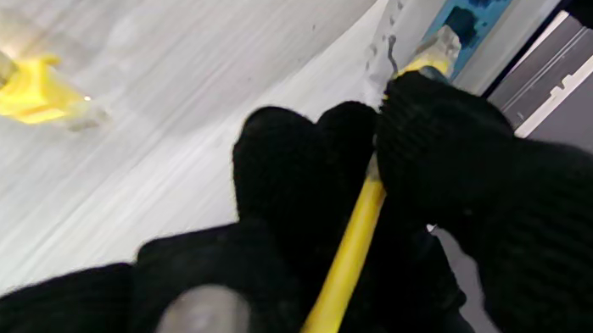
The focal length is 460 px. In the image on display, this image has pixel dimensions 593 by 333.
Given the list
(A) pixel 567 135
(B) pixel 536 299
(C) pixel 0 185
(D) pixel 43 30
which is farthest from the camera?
(A) pixel 567 135

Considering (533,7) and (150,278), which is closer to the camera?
(150,278)

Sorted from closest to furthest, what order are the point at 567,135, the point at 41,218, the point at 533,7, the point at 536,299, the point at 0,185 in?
the point at 536,299 → the point at 533,7 → the point at 0,185 → the point at 41,218 → the point at 567,135

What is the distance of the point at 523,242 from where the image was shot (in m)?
0.059

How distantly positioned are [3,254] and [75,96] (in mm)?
81

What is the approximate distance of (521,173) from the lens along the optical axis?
6.2 cm

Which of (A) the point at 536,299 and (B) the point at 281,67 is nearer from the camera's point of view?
(A) the point at 536,299

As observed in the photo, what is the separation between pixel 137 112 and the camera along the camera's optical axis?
0.155 meters

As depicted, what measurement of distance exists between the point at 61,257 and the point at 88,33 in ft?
0.305

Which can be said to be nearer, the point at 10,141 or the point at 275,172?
the point at 275,172

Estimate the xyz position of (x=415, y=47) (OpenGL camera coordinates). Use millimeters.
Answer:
(30, 30, -112)

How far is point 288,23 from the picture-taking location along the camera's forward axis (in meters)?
0.177

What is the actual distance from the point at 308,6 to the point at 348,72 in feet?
0.232

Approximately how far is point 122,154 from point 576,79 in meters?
0.470

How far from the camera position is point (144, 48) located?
139 mm

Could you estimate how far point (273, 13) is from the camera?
16.6 cm

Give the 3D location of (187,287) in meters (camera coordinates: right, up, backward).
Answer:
(-0.015, -0.017, -0.068)

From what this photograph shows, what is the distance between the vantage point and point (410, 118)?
0.267 ft

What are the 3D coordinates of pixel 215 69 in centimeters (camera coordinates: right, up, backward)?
(-2.7, 3.4, -16.7)

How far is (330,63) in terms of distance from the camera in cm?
22.2

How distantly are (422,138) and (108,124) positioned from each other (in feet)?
0.346

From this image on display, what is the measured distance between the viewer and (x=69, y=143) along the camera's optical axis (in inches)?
5.68
